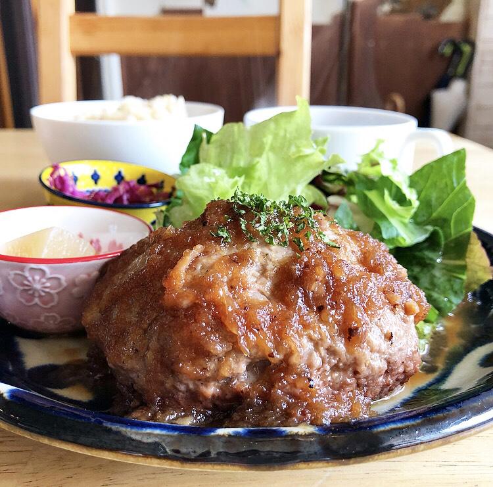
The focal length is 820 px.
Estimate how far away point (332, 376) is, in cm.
31.6
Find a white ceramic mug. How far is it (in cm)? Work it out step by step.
Position in the image: (365, 133)
Edges: (247, 113), (452, 146)
Span in the image = √((452 - 247)² + (146 - 113)²) = 208 px
True span ≈ 12.4 cm
Depth = focal length × true span / span in the image = 820 × 12.4 / 208 = 48.9 cm
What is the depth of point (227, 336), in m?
0.31
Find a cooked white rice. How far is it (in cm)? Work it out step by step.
Position in the image: (140, 109)
Edges: (77, 117), (183, 105)
Span in the image = √((183 - 77)² + (117 - 105)²) = 107 px
True span ≈ 6.9 cm
Depth = focal length × true span / span in the image = 820 × 6.9 / 107 = 52.9 cm
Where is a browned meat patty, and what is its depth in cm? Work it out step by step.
Position in the image: (256, 324)
Edges: (83, 322), (414, 327)
Span in the image = √((414 - 83)² + (327 - 322)²) = 331 px
True span ≈ 12.7 cm
Depth = focal length × true span / span in the image = 820 × 12.7 / 331 = 31.5 cm
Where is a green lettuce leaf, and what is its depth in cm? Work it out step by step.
Position in the image: (252, 163)
Edges: (176, 186), (325, 141)
Span in the image = √((325 - 176)² + (186 - 141)²) = 156 px
True span ≈ 8.0 cm
Depth = focal length × true span / span in the image = 820 × 8.0 / 156 = 42.1 cm
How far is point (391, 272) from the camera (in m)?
0.34
